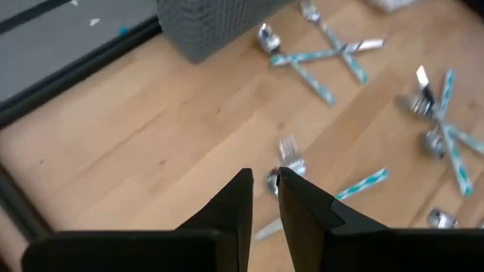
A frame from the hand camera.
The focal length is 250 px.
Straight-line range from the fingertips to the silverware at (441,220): 16.0 in.
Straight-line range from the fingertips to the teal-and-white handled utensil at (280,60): 13.5 in.
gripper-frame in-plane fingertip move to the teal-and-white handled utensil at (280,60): 2.0 in to the right, 1.5 in up.
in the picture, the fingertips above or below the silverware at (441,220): Above.
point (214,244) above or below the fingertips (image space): Below.
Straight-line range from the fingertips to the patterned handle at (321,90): 13.5 in.
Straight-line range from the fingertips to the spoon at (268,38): 13.9 in.
